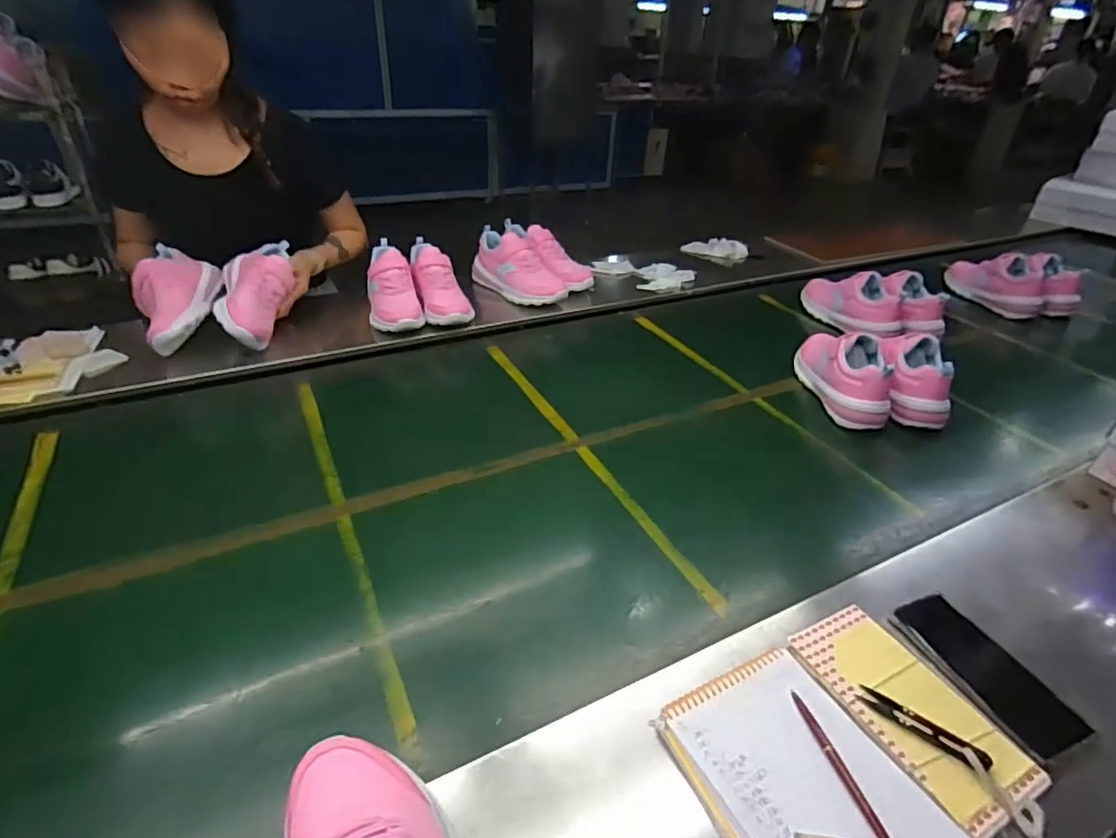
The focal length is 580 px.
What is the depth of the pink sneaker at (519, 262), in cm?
123.9
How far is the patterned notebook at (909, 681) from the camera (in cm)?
52.8
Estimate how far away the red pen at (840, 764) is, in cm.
46.6
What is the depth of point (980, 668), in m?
0.54
